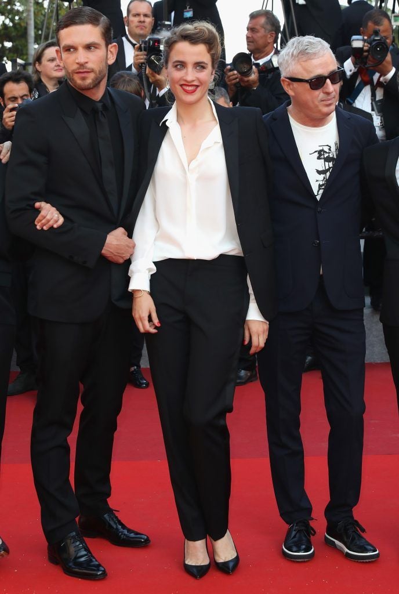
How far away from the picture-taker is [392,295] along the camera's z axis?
2.91 meters

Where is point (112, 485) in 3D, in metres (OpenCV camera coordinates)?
(-0.40, 0.86, 3.72)

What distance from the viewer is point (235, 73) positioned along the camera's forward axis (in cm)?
582

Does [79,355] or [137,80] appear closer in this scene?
[79,355]

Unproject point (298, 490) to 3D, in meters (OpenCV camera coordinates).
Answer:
(0.37, 0.73, 3.07)

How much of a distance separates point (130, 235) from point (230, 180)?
432mm

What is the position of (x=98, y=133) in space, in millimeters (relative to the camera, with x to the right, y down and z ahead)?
(-360, -585, 2920)

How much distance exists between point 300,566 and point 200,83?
1737 mm

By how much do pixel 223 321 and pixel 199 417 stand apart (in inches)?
13.4

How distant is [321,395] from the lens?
5.16 m

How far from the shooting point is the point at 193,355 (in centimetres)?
283

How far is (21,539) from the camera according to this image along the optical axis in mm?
3182

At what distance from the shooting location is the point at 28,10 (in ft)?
73.0

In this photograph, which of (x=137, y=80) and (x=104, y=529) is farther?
(x=137, y=80)

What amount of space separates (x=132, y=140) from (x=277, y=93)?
3.06m

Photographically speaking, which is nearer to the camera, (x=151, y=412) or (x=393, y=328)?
(x=393, y=328)

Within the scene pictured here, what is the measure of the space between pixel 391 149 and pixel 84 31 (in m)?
1.16

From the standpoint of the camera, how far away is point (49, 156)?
9.38ft

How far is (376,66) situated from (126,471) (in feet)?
11.1

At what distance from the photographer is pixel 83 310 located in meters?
2.92

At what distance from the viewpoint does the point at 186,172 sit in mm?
2811
